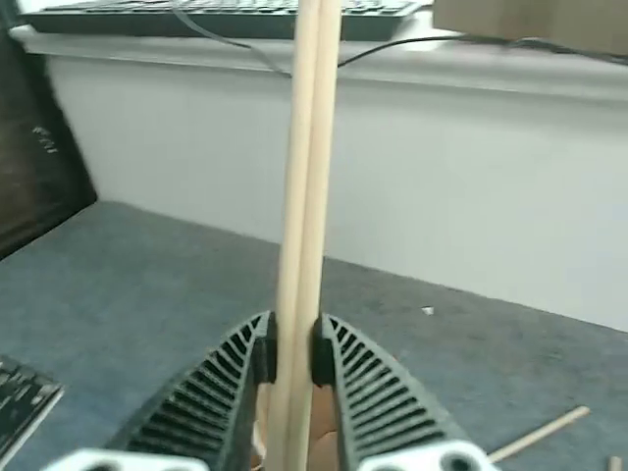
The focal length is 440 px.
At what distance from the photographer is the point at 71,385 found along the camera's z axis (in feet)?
1.422

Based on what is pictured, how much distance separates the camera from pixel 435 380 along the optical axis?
41.2 cm

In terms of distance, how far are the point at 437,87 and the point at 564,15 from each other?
0.109m

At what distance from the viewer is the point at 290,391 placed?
4.86 inches

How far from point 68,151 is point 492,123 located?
0.611m

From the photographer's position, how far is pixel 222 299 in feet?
1.704

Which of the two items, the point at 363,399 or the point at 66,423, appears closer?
the point at 363,399

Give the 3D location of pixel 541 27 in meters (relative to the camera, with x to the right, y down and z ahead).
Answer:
(0.168, -0.162, 0.346)

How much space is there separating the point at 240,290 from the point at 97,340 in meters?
0.160

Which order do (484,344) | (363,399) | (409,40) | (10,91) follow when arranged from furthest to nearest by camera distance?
(10,91)
(484,344)
(409,40)
(363,399)

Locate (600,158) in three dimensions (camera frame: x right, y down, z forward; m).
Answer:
(0.232, -0.066, 0.376)

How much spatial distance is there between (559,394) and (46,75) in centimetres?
73.7

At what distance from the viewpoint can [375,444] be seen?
3.20 inches

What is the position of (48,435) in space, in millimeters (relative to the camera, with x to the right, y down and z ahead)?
(-245, 176, 390)

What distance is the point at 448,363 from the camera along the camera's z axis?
42.7 centimetres

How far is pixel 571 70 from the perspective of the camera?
1.108 ft

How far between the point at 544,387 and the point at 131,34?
1.810ft

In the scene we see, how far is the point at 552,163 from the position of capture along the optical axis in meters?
0.395

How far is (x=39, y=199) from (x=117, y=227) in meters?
0.125

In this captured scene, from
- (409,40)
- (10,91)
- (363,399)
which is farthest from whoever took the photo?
(10,91)

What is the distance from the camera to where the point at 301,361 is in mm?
122

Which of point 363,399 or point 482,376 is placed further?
point 482,376

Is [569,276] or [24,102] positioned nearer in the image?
[569,276]
